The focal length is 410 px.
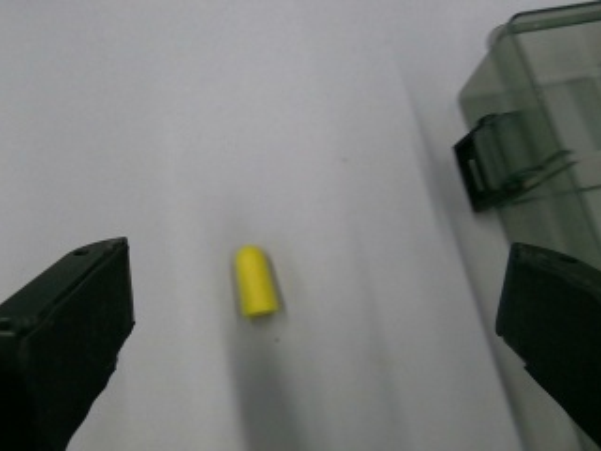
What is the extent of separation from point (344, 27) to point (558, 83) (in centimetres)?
9.1

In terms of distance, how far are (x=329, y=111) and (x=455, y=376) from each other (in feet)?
0.361

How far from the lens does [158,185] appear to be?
0.514ft

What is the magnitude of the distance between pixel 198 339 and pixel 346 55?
0.429 feet

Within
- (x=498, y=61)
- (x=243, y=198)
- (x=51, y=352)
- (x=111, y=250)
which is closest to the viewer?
(x=51, y=352)

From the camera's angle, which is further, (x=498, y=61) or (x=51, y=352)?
(x=498, y=61)

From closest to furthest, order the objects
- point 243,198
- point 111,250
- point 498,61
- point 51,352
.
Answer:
point 51,352 < point 111,250 < point 498,61 < point 243,198

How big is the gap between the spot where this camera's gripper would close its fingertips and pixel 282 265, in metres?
0.040

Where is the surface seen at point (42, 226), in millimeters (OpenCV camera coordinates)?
(-99, 0, 150)

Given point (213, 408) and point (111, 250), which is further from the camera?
point (213, 408)

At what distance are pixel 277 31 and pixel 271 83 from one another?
27mm

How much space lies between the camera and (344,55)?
0.176 m

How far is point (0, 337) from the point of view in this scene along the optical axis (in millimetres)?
53

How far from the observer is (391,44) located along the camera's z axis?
179 millimetres

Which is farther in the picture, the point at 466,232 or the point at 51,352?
the point at 466,232

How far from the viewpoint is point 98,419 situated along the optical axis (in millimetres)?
134

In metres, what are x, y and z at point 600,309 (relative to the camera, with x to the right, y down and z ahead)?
(0.048, 0.013, 0.069)

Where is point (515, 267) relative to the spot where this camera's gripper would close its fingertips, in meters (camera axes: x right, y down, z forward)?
(0.043, 0.002, -0.026)

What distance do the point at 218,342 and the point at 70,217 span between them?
7.5 cm

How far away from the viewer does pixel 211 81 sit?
170mm

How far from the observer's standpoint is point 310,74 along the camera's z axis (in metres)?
0.173

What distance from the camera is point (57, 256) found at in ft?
0.483

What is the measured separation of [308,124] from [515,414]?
0.419 ft

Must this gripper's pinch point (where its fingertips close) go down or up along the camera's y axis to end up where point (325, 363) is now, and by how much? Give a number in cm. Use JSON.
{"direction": "down", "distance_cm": 4.2}

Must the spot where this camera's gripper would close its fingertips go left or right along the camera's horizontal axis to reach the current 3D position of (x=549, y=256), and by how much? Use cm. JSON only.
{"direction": "right", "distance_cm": 4.7}

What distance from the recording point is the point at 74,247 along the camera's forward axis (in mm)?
149

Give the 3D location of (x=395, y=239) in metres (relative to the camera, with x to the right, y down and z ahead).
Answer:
(0.035, 0.005, 0.156)
